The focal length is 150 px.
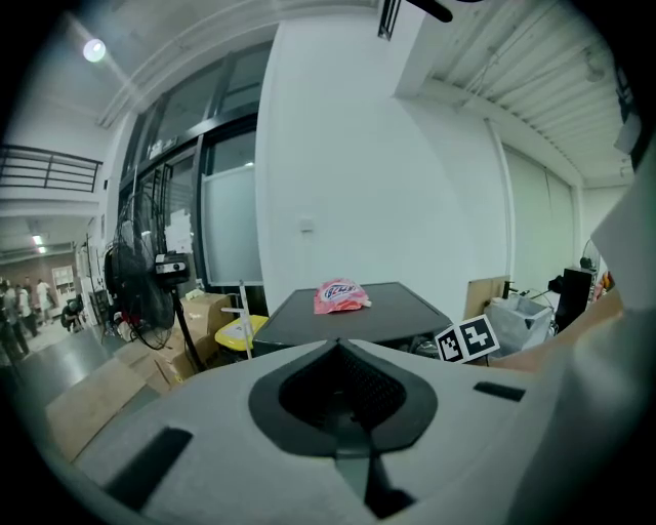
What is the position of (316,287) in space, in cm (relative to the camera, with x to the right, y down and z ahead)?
(-11.3, 18.2, 112.8)

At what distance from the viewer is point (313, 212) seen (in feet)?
3.46

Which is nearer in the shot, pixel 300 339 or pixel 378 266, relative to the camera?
pixel 300 339

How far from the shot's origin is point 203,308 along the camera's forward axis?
1.03 meters

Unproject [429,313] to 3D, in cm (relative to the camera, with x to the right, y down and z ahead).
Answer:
(32.4, 16.6, 44.8)

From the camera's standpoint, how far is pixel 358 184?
1.01 meters

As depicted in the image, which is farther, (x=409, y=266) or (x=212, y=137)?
(x=212, y=137)

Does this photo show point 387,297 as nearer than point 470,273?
Yes

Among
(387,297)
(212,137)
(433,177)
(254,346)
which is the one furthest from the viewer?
(212,137)

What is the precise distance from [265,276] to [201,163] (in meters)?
1.60

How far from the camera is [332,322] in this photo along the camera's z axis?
476 mm

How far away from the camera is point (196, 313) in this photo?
101.9 centimetres

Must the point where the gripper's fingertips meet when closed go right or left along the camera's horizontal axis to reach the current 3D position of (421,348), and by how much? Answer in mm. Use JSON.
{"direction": "right", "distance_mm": 238}

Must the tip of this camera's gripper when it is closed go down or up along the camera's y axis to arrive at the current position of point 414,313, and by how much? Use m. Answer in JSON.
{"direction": "down", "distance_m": 0.113}

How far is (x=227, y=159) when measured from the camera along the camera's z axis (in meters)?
1.38

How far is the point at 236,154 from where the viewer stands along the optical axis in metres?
1.37

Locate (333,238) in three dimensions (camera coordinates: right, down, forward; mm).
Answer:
(15, -173, 1074)

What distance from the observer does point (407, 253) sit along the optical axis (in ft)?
3.50

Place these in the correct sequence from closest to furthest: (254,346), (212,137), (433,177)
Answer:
(254,346), (433,177), (212,137)

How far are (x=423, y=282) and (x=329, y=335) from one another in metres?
1.00

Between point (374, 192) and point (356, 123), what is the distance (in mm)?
583

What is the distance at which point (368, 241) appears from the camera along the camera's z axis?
42.01 inches

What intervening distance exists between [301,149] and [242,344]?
138.4cm

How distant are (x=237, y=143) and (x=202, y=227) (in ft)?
3.42

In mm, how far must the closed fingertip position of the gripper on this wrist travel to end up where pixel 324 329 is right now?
356

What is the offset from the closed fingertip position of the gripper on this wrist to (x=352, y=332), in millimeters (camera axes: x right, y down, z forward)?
(49, 141, 299)

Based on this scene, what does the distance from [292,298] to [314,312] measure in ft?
0.67
